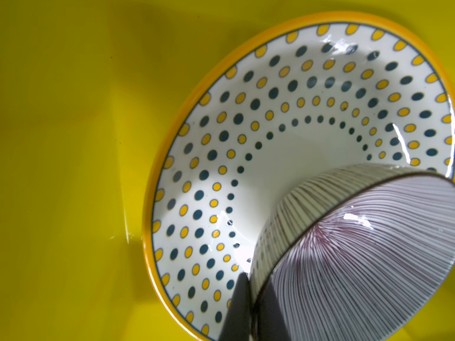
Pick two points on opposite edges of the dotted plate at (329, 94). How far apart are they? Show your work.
Real span ≈ 17.3 cm
Edge pixels: (145, 250), (431, 53)
Span in pixels = √((431 - 145)² + (250 - 53)²) = 347 px
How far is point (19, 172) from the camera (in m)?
0.066
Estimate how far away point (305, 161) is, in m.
0.136
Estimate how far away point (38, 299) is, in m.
0.075
